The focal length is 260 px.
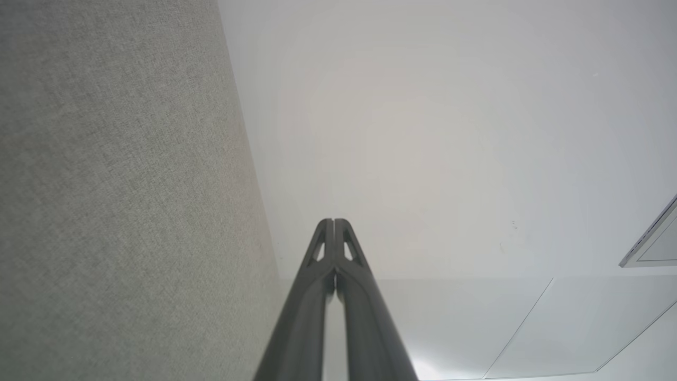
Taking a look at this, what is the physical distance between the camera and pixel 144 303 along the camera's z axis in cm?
16.5

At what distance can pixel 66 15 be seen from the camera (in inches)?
4.54

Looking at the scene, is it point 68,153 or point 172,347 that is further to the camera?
point 172,347

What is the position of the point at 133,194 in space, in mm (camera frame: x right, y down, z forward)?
(-129, -5, 159)

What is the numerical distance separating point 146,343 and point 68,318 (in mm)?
61

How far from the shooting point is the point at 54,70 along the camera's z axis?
111 millimetres

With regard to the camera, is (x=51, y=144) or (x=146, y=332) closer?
(x=51, y=144)

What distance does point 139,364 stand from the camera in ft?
0.52

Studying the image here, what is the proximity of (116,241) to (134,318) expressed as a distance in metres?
0.05

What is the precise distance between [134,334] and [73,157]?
0.11 meters

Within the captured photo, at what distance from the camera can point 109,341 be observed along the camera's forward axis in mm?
139

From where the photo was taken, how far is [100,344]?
0.13 meters

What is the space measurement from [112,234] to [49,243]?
32mm

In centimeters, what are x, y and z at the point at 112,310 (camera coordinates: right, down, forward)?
(-13.0, 6.2, 14.3)

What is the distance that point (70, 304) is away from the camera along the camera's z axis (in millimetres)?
120

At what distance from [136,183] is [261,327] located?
0.34m

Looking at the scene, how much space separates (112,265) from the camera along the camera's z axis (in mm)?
143

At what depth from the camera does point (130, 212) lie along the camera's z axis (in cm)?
15.6

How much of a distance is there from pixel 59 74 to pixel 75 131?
27 mm

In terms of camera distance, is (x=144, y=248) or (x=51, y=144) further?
(x=144, y=248)

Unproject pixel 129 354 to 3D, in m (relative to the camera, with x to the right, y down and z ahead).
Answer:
(-0.129, 0.094, 0.153)
